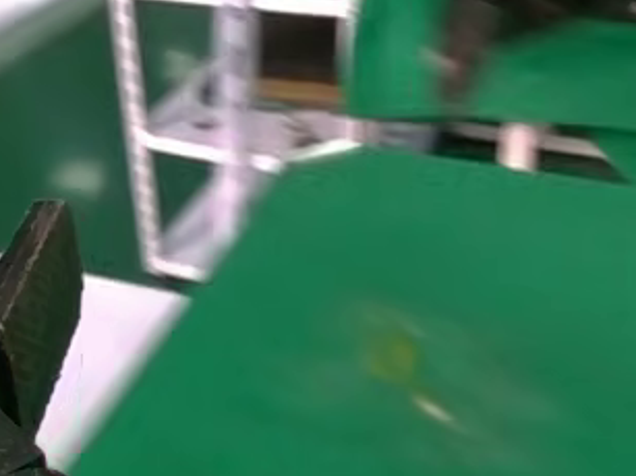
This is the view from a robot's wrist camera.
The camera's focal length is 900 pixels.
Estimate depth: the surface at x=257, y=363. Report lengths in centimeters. roughly 61.2 cm
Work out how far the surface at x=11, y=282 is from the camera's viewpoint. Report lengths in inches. roughly 5.1 in
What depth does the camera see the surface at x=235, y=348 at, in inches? roughly 24.5 in
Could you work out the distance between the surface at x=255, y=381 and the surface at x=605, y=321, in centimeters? roughly 25.9 cm
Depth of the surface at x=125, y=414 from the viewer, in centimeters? roughly 57.0 cm
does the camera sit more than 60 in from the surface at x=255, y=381 no
